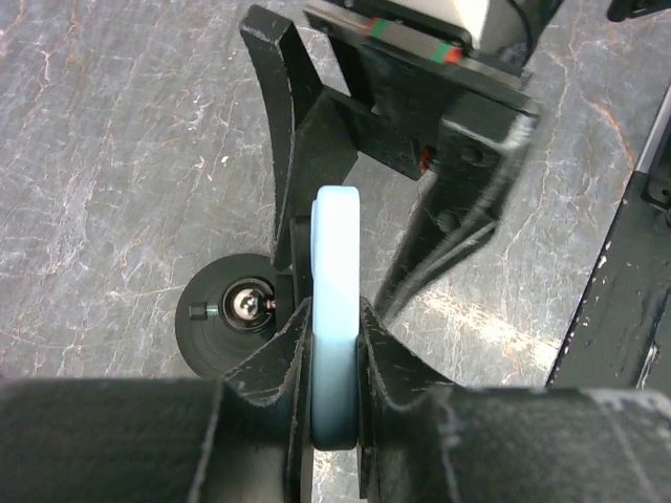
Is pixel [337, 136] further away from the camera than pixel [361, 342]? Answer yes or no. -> Yes.
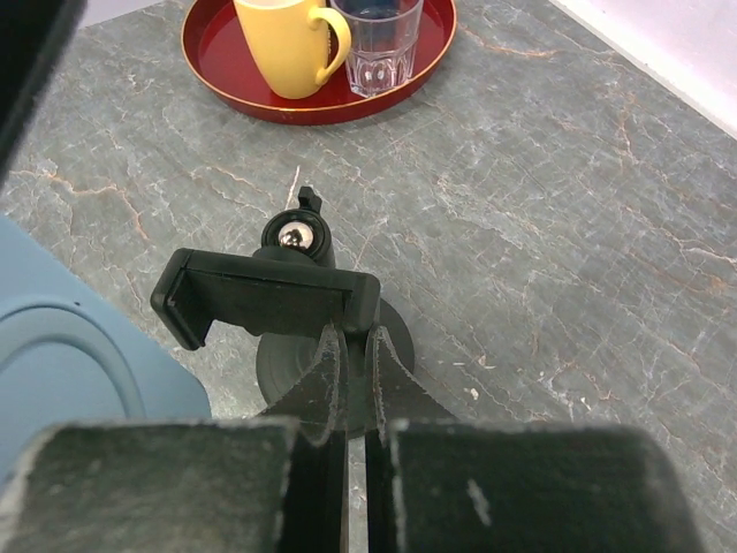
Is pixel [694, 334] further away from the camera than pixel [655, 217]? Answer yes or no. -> No.
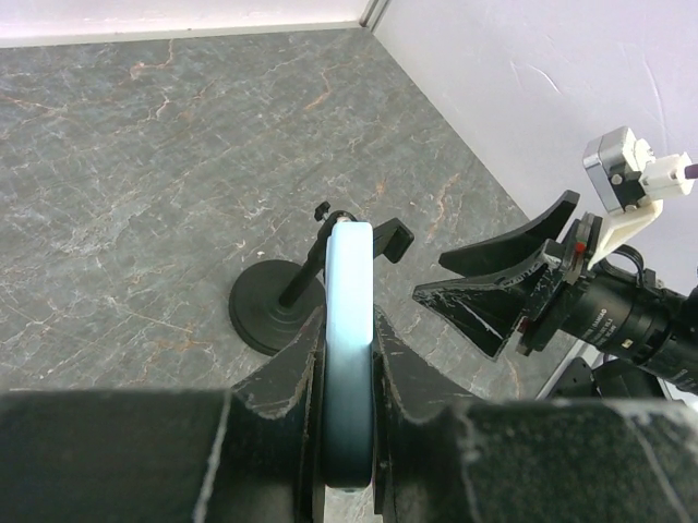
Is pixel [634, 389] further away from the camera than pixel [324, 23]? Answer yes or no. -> No.
